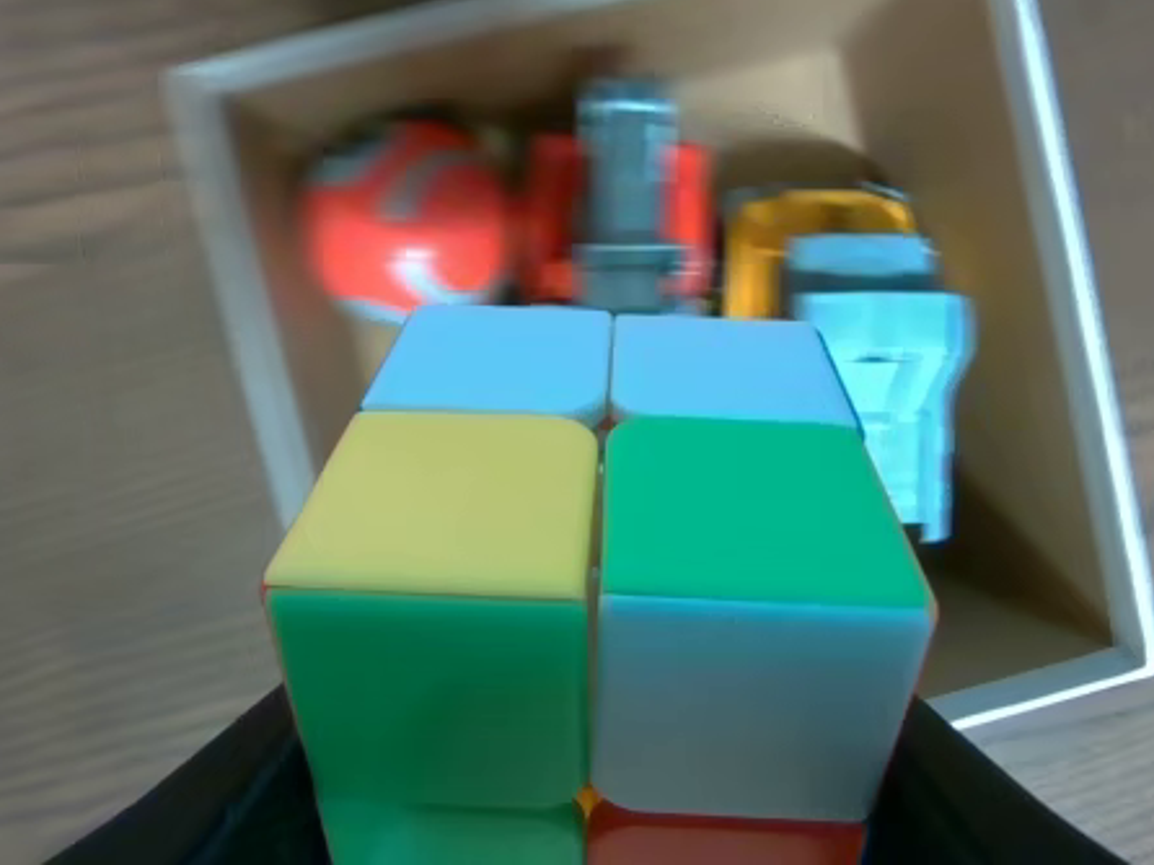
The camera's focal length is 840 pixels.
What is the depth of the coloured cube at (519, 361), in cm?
8.9
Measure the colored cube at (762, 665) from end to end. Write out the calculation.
Real size ~ 3.4 cm
Opposite edges: (755, 815), (775, 422)
Size in pixels = sqrt((775 - 755)**2 + (815 - 422)**2) = 394 px
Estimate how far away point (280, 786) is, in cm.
7.1
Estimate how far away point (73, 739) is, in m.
0.29
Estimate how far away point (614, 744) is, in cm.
6.8
